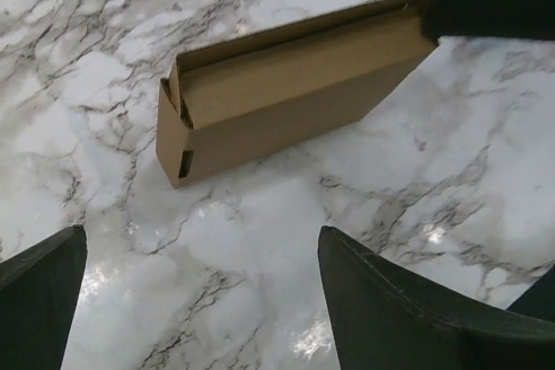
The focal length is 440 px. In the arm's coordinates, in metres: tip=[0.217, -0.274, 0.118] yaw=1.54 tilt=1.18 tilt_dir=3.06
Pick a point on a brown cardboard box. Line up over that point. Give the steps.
Brown cardboard box: pixel (240, 98)
Spot straight below the gripper: (186, 271)
Gap right in the image ≈ 0.016 m
Gap up in the image ≈ 0.059 m
Image right, in the arm's axes = (cos(yaw), sin(yaw)) = (cos(1.54), sin(1.54)) = (0.031, 1.000)
Image up, in the arm's axes = (-sin(yaw), cos(yaw)) = (-1.000, 0.031)
Move = gap right * image right + gap up * image up = 0.016 * (0.031, 1.000) + 0.059 * (-1.000, 0.031) = (-0.059, 0.018) m
Target = tip + move = (0.217, -0.274) + (-0.059, 0.018) = (0.158, -0.256) m
Distance to move = sqrt((-0.059)^2 + 0.018^2) = 0.062 m
Lined up already (within 0.02 m)? 0.062 >= 0.02, so no
